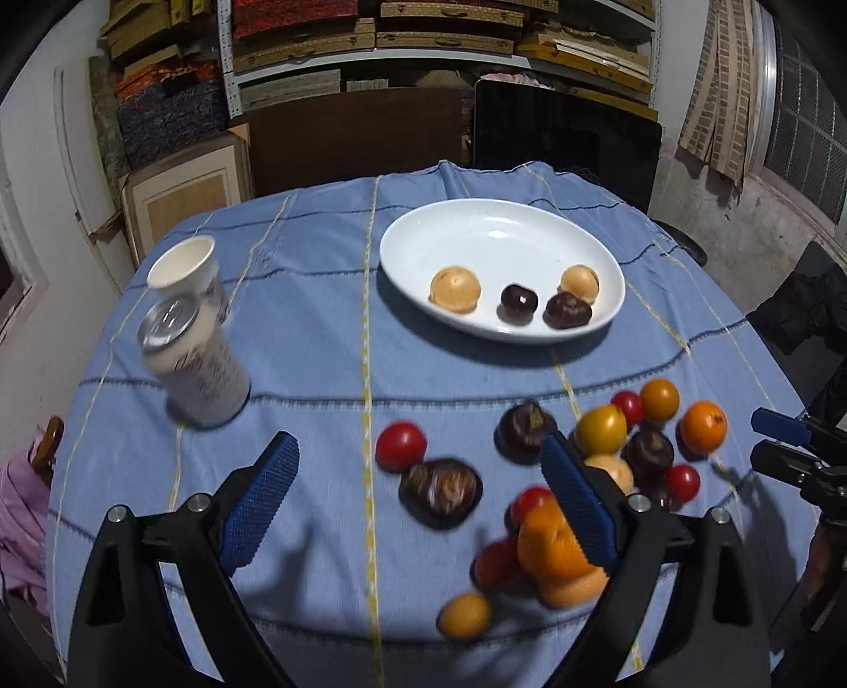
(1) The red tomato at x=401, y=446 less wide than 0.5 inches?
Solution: No.
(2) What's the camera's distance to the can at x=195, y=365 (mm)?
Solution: 174 millimetres.
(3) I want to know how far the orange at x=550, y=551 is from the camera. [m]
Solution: 0.114 metres.
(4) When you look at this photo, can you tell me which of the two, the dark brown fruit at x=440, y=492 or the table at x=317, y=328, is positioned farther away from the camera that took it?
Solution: The table.
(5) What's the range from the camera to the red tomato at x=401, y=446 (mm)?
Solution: 187 millimetres.
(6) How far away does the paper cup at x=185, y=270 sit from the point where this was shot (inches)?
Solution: 9.0 inches.
